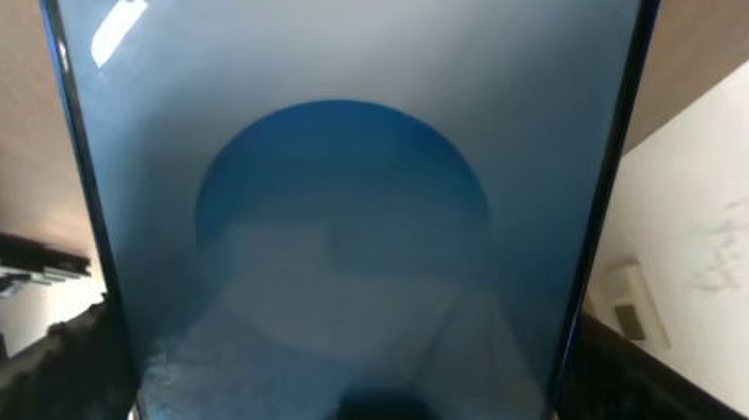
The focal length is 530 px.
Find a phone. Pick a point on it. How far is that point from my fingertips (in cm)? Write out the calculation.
Where the fingertips would meet: at (348, 335), depth: about 9.5 cm
Phone: at (347, 31), depth: about 6.9 cm
Forward = object depth - fingertip depth = 6.9 - 9.5 = -2.6 cm
Right of the fingertips: about 0.0 cm
Down from the fingertips: about -4.9 cm
Total distance = sqrt(forward^2 + right^2 + down^2) = sqrt((-2.6)^2 + 0.0^2 + (-4.9)^2) = 5.5 cm
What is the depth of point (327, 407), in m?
0.098
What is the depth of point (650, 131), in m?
0.653
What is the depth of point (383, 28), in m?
0.069
